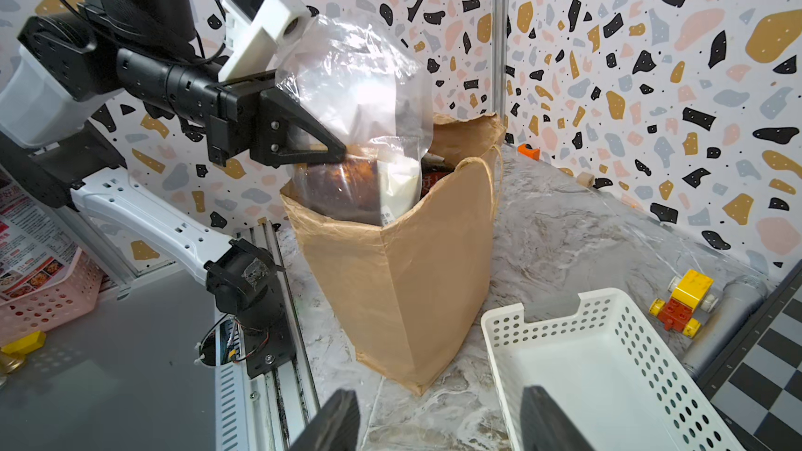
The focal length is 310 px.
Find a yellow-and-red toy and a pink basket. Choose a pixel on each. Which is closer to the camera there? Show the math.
Yellow-and-red toy: pixel (688, 289), depth: about 45.5 cm
Pink basket: pixel (68, 298), depth: about 58.4 cm
Compare the depths: 45.5 < 58.4
Closer: yellow-and-red toy
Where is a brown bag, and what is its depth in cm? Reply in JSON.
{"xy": [405, 275], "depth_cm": 32.4}
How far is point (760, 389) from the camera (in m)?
0.37
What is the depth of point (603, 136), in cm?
73.1
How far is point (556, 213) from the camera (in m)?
0.71
